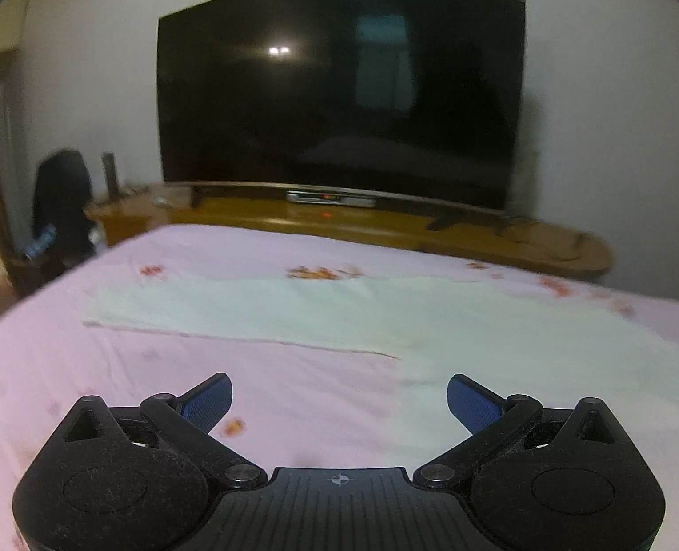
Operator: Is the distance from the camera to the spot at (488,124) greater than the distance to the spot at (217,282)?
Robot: yep
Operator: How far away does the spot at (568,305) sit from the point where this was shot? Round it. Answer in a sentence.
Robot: I'd estimate 41 cm.
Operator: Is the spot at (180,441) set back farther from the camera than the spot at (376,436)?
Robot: nope
